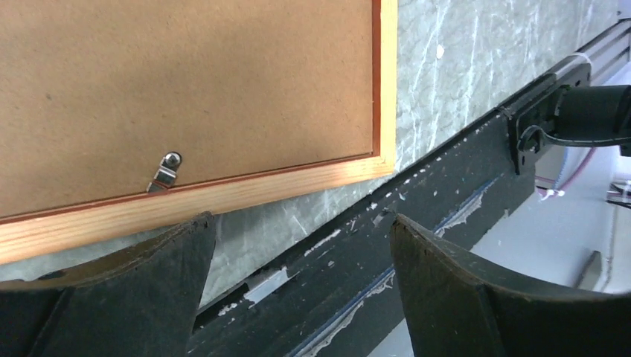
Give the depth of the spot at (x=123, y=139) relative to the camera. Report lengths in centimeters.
13.2
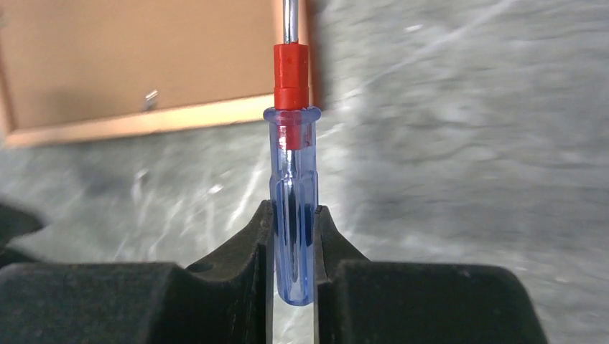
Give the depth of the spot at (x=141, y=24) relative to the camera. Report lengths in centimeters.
22.4
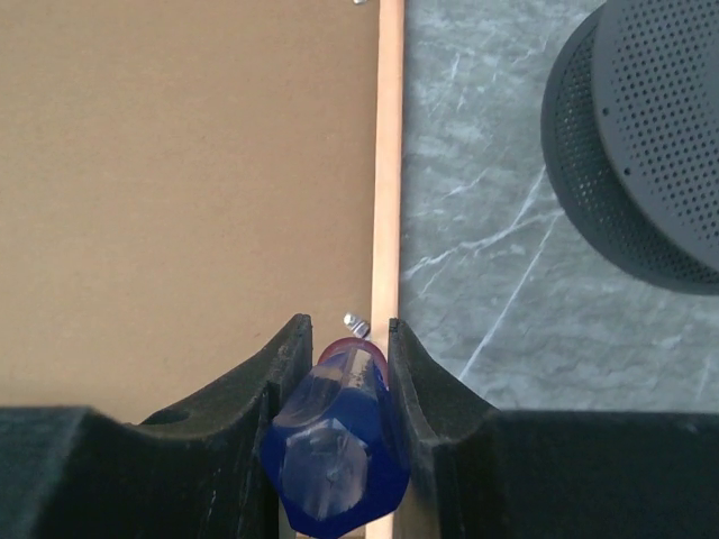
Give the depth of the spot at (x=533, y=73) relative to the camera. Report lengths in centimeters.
29.5
